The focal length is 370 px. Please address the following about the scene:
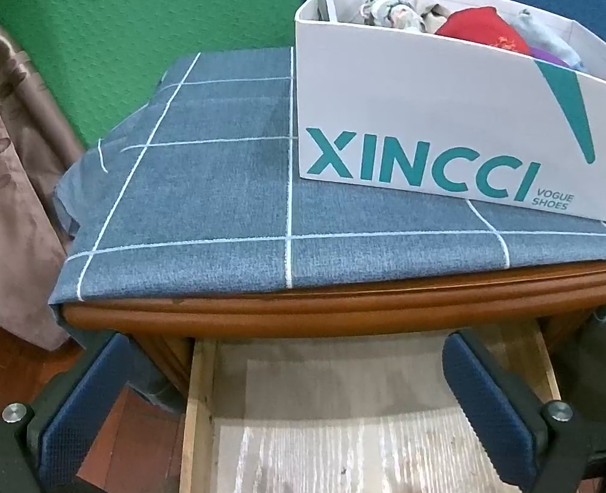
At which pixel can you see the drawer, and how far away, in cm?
(338,443), 35.2 cm

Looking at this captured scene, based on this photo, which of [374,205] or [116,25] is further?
[116,25]

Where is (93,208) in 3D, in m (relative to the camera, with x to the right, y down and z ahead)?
(-0.162, -0.028, 0.254)

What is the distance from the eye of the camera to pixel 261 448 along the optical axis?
34.9 cm

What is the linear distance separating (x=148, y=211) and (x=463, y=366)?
0.222 m

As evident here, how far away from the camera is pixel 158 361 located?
0.339m

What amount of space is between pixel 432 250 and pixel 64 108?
701 mm

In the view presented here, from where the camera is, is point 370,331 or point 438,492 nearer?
point 370,331

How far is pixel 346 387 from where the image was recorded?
394mm

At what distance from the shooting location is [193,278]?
0.650 feet

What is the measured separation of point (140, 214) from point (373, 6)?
9.91 inches

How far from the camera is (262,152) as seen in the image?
0.960 feet

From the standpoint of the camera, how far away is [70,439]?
0.067m

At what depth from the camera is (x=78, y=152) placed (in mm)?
587

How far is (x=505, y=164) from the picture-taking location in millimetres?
223

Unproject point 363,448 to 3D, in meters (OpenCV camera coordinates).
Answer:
(0.065, 0.214, 0.348)

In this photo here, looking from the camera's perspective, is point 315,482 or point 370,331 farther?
point 315,482

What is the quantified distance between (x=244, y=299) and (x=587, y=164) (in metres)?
0.251
